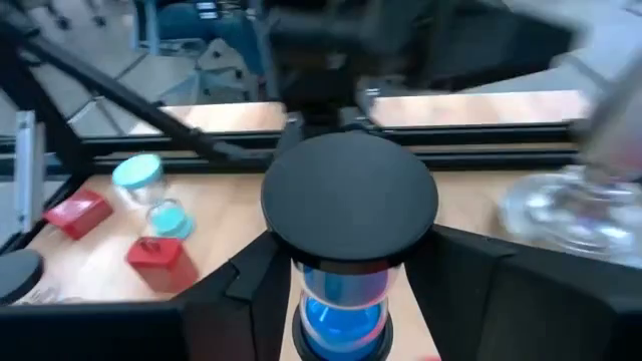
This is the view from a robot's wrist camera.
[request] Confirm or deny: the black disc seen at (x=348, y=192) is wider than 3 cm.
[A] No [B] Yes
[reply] [B]
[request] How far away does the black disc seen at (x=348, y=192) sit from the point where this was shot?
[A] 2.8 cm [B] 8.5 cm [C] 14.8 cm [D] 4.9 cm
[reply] [B]
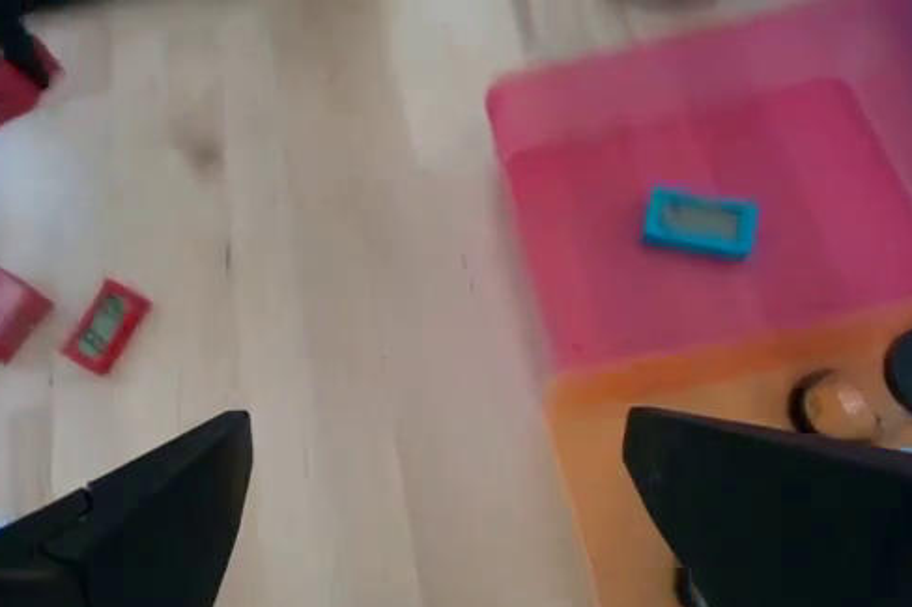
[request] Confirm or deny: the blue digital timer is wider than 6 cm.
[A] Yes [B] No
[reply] [B]
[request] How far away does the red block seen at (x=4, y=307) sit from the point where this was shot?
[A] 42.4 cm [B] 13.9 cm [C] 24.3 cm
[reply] [A]
